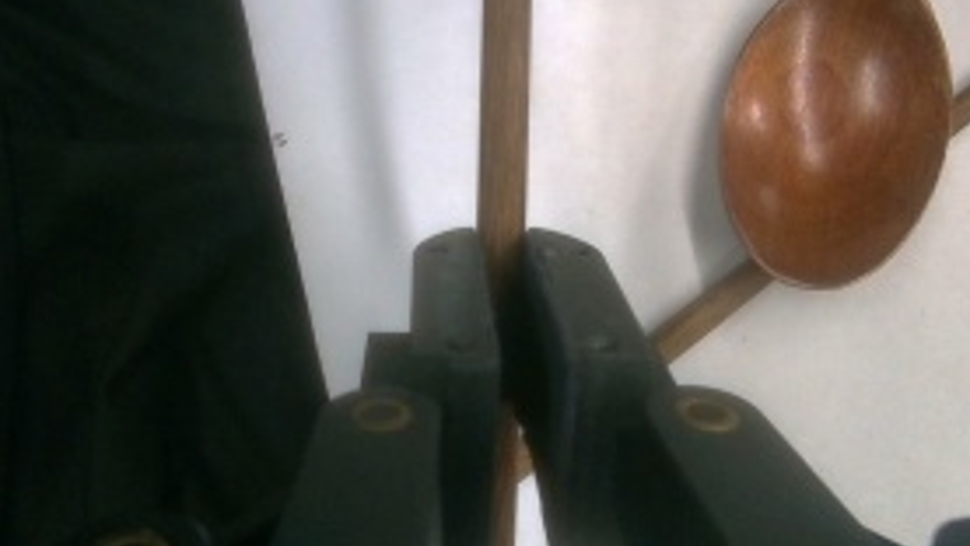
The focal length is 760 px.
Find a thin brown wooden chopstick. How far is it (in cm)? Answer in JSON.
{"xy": [726, 299], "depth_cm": 16.0}
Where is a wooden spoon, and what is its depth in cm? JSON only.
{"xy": [838, 96], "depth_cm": 14.4}
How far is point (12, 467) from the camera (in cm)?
19.1
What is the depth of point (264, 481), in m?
0.20
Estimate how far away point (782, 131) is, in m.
0.14
